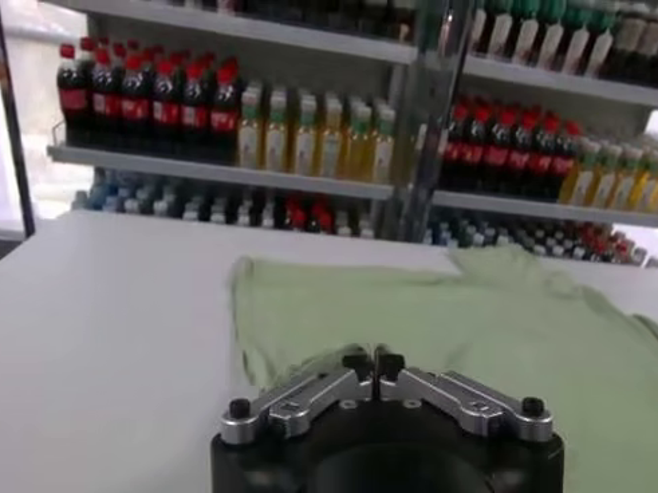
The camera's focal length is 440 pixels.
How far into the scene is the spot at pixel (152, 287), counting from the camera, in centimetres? Roughly 52.6 centimetres.
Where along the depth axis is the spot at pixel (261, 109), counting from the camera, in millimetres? Close to 1191 millimetres.
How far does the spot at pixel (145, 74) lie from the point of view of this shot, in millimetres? I'd estimate 1096 millimetres.
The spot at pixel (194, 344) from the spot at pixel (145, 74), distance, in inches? About 35.0 inches, straight-line.
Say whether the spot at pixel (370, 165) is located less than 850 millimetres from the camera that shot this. No
